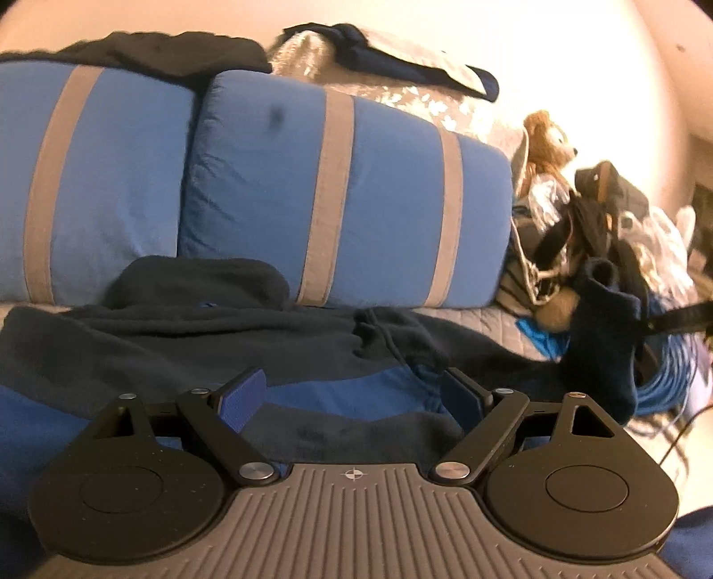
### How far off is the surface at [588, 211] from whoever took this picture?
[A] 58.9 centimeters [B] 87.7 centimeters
A

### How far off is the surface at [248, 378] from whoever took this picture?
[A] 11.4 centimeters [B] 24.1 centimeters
A

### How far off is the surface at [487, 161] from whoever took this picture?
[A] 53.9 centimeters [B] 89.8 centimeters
A

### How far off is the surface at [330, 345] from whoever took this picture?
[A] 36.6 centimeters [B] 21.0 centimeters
A

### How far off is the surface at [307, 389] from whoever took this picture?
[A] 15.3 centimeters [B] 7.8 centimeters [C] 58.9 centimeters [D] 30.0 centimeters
D

